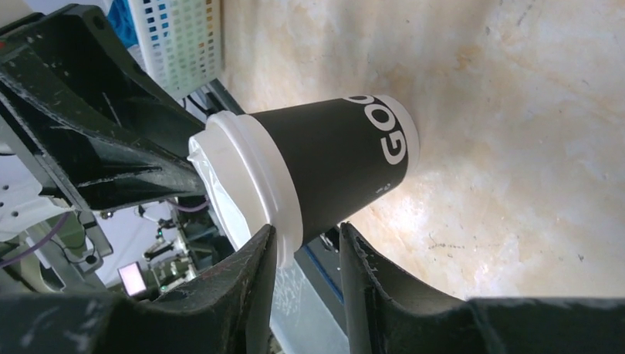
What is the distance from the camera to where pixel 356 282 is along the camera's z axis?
9.8cm

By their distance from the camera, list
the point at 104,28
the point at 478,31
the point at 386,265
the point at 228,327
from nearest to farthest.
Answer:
the point at 228,327 → the point at 386,265 → the point at 478,31 → the point at 104,28

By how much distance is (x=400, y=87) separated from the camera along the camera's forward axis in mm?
203

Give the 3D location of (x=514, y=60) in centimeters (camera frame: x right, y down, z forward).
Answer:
(8.7, -5.0, 14.1)

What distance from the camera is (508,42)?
0.460ft

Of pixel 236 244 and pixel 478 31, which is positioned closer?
pixel 478 31

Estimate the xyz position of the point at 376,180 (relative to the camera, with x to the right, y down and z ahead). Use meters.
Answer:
(0.035, 0.002, 0.180)

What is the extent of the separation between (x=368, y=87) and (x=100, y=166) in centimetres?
17.8

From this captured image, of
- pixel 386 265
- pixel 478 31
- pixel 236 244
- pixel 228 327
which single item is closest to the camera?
pixel 228 327

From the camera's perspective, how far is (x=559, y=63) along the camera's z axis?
0.127 meters

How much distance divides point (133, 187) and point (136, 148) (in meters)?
0.038

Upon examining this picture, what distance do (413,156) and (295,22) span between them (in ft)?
0.516

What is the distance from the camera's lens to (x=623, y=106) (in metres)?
0.115

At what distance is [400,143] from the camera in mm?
190

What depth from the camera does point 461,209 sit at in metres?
0.194

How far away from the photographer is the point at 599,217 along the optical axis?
0.132 m

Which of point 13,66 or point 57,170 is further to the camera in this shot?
point 57,170

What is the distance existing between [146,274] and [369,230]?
3.429m

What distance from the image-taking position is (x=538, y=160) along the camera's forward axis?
0.480 feet

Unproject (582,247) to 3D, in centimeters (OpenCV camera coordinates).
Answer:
(11.8, 3.1, 14.2)

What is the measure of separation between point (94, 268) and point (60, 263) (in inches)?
5.96

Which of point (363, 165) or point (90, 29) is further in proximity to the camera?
point (90, 29)

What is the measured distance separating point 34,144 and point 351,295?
194 mm
